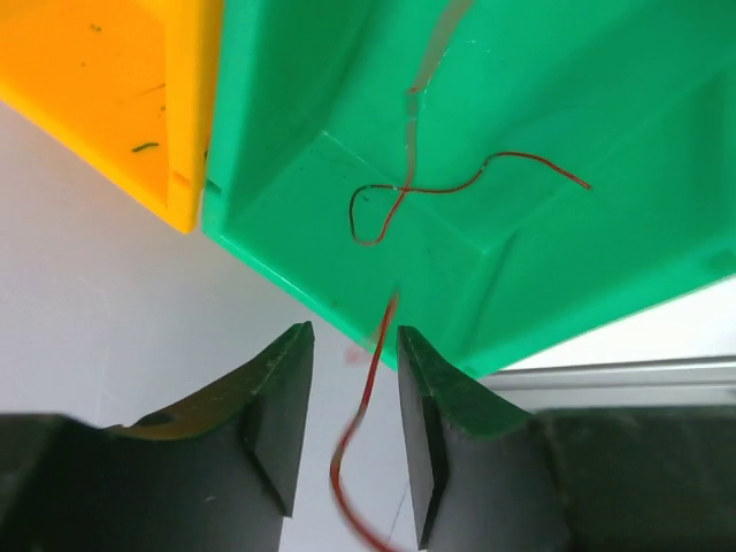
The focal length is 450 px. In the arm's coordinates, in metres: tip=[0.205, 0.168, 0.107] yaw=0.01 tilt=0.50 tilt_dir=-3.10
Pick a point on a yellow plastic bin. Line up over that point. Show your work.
Yellow plastic bin: pixel (113, 75)
Going straight down, the gripper lands at: (456, 175)
Gap right in the image ≈ -0.140 m
Gap up in the image ≈ 0.035 m
Image right, in the arm's axes = (cos(yaw), sin(yaw)) = (cos(0.01), sin(0.01)) = (1.000, 0.010)
Image up, in the arm's axes = (-sin(yaw), cos(yaw)) = (-0.010, 1.000)
Move = gap right × image right + gap up × image up = -0.140 × (1.000, 0.010) + 0.035 × (-0.010, 1.000) = (-0.140, 0.034) m
Goal = tip + move = (0.205, 0.168) + (-0.140, 0.034) = (0.065, 0.202) m
Length of the move = √((-0.140)² + 0.034²) = 0.144 m
Lined up before moving (within 0.02 m)? 0.144 ≥ 0.02, so no
